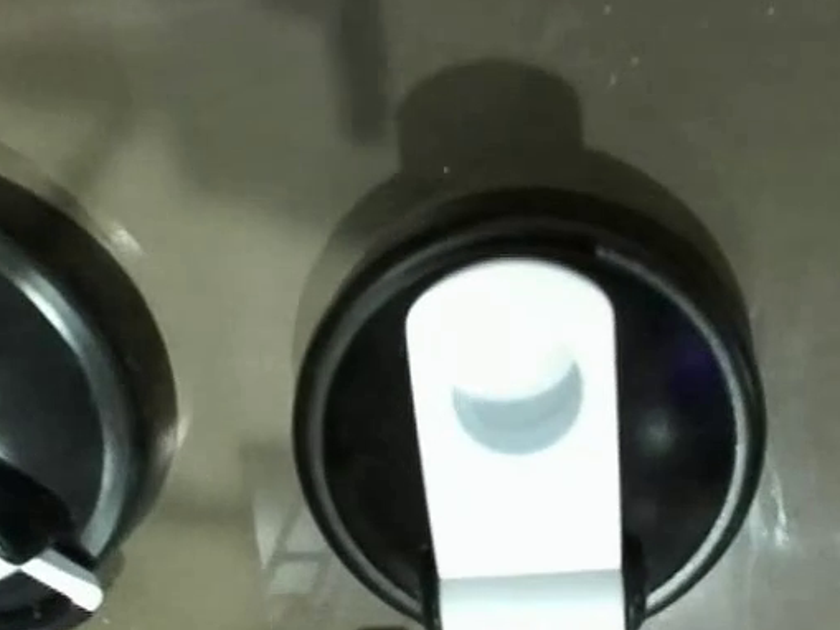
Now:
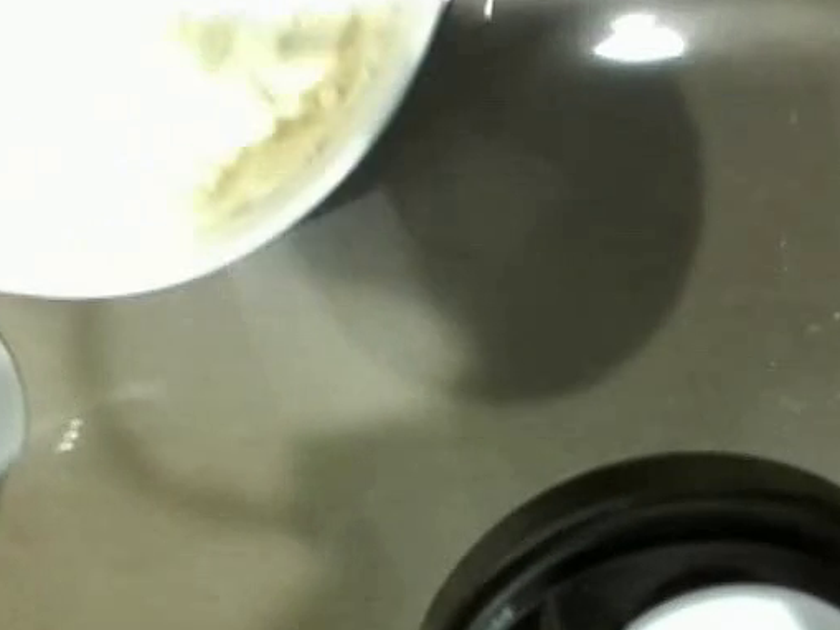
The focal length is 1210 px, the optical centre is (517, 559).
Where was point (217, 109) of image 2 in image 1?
out of view
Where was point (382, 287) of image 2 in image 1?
out of view
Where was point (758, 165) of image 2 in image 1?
out of view
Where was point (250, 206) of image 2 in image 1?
out of view
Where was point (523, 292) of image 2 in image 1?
out of view
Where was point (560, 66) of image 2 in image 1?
out of view
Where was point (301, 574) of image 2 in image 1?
out of view
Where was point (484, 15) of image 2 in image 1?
out of view
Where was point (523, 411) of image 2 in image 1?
out of view
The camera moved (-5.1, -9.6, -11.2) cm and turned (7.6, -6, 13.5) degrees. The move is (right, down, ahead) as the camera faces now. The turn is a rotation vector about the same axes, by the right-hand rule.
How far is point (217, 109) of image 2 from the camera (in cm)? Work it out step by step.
In image 1: out of view, so can't triangulate
Estimated depth ≈ 23.5 cm
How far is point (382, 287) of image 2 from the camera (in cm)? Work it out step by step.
In image 1: out of view, so can't triangulate
Estimated depth ≈ 31.6 cm
